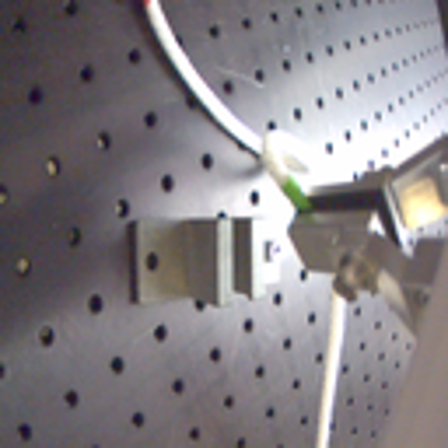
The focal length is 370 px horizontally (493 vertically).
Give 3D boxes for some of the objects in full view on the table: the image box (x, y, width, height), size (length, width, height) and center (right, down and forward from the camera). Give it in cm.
metal bracket: [133, 217, 140, 87]; [8.0, 2.8, 2.8]; [-0.1, 1.2, 17.5] cm

